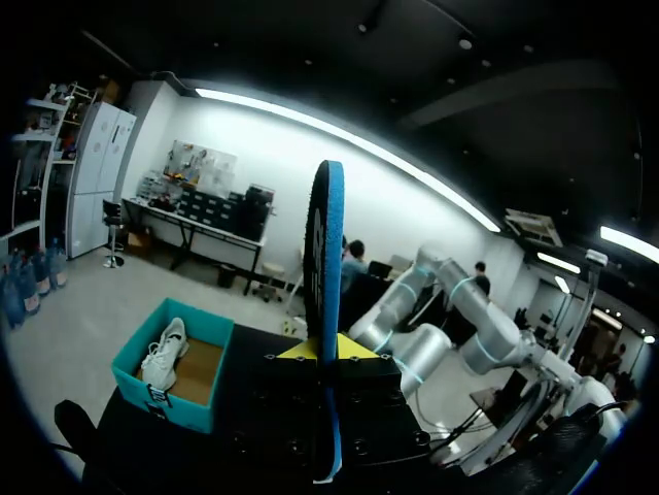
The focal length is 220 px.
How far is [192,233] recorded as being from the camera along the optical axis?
9.166 feet

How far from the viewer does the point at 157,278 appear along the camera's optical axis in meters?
2.005

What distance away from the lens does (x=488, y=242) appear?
4140mm

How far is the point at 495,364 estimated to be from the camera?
398 millimetres

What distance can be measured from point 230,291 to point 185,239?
1092mm

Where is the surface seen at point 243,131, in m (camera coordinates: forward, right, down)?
(2.640, -1.262, -1.767)

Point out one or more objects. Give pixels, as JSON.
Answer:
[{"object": "blue insole", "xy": [327, 259]}]

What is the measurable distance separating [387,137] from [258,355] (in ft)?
10.106

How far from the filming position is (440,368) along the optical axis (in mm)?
2548

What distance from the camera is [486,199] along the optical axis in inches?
132.53

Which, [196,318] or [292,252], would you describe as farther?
[292,252]

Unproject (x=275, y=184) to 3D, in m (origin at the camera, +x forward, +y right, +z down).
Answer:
(2.894, -0.768, -0.966)

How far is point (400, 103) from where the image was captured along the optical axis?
2.448 metres

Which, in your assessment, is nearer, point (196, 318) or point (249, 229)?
point (196, 318)

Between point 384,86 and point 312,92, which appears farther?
point 312,92

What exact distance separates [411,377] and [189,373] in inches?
26.03

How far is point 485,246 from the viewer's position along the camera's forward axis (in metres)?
4.129

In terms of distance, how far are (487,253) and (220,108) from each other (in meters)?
6.092
